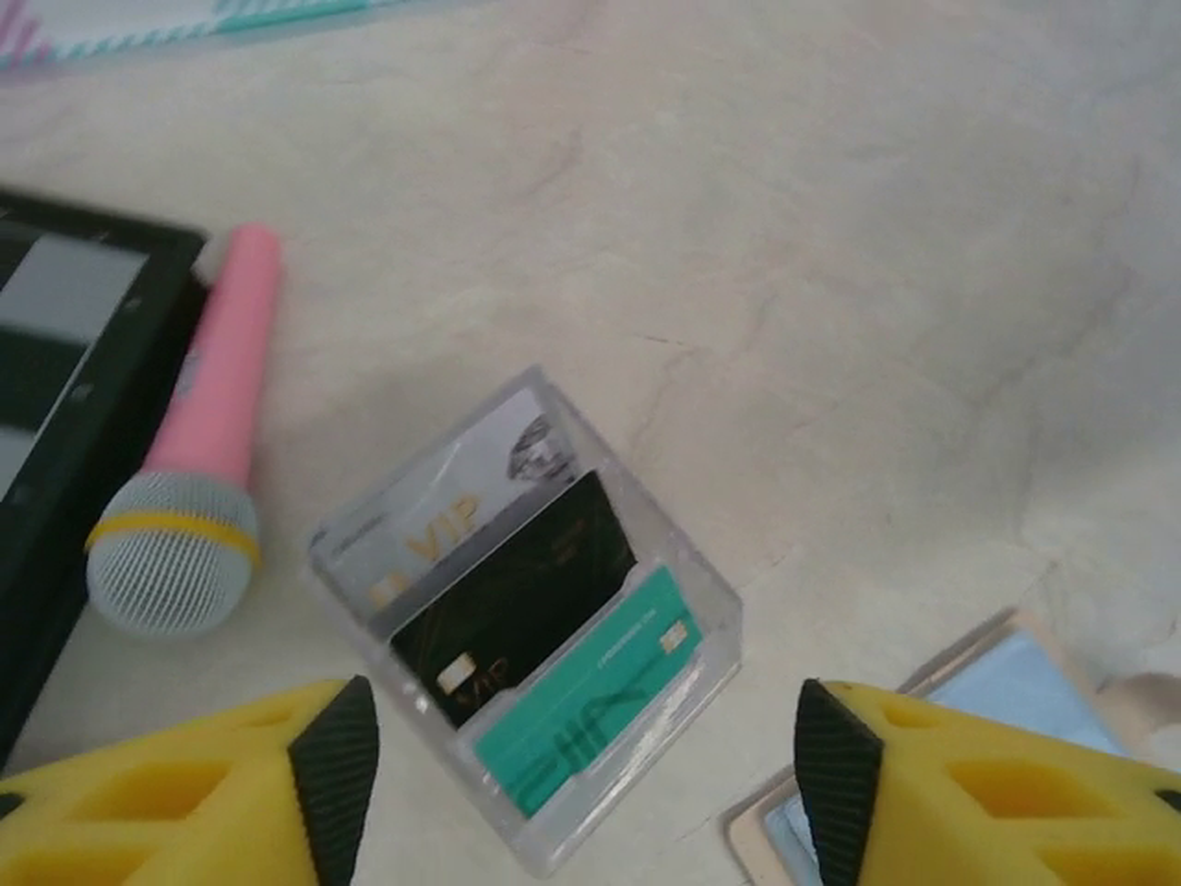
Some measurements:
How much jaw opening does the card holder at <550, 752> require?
0.117 meters.
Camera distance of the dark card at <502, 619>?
0.231 meters.
